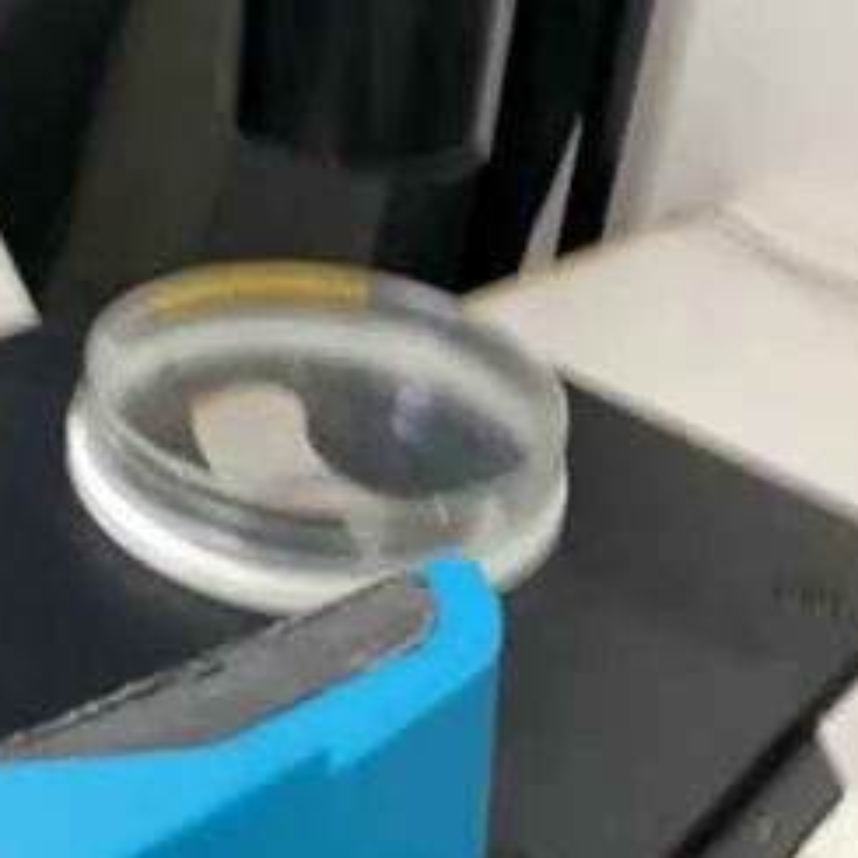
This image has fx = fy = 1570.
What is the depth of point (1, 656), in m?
0.247
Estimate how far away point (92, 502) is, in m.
0.280
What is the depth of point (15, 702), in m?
0.239
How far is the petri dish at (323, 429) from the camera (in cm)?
29.1
